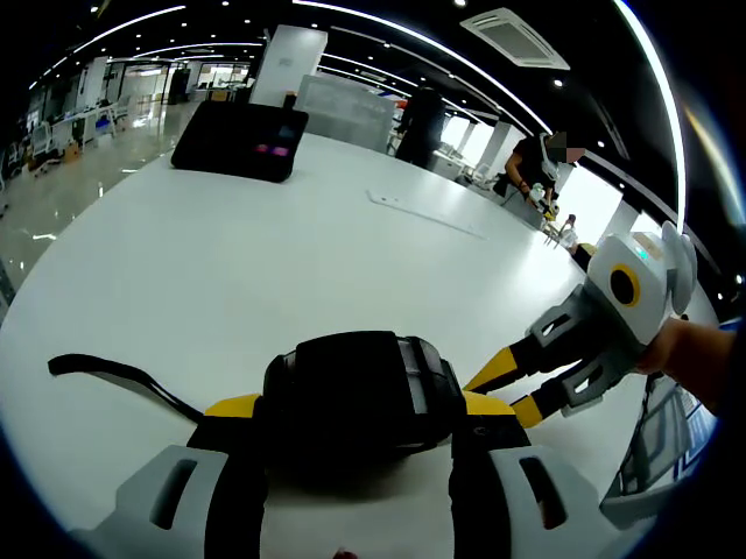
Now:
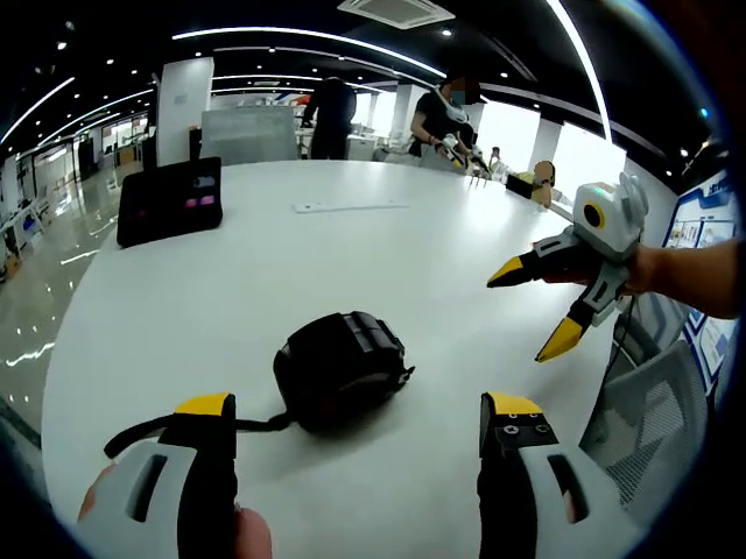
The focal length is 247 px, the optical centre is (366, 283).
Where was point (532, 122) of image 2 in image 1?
[612, 201]
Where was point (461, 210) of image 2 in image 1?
[530, 262]
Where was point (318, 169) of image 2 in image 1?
[402, 168]
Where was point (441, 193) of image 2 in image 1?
[513, 238]
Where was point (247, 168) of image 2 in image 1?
[332, 142]
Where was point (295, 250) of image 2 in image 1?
[354, 237]
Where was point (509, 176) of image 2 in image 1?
[579, 247]
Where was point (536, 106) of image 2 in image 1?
[621, 186]
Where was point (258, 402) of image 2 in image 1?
[238, 393]
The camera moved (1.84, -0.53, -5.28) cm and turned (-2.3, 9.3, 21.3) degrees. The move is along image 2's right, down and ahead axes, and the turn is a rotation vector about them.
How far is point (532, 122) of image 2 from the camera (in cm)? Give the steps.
Match in image 1: (612, 201)
Lens distortion: too large to triangulate
Depth by eye ≈ 363.0 cm
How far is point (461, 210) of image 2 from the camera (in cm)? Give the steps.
Match in image 1: (530, 262)
Lens distortion: too large to triangulate
Depth by eye ≈ 72.0 cm
